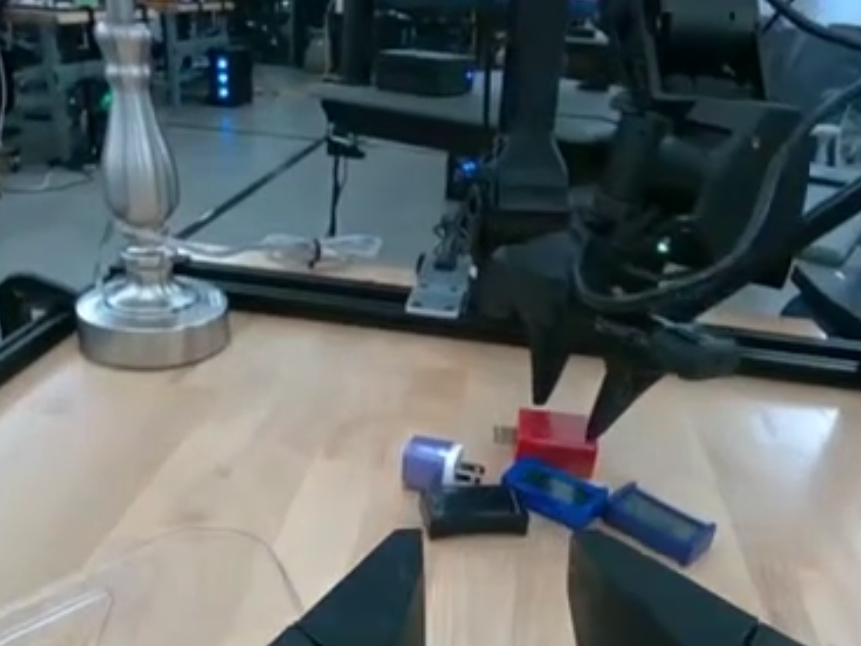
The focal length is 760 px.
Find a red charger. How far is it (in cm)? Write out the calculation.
Location: (558, 438)
Endpoints: (514, 435), (598, 449)
Apparent size = √((598 - 514)² + (449 - 435)²) = 85 px
Physical size ≈ 5.7 cm
Depth = focal length · physical size / apparent size = 760 · 5.7 / 85 = 51.0 cm
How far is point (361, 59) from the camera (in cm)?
112.9
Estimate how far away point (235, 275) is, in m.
0.758
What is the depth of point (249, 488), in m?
0.482
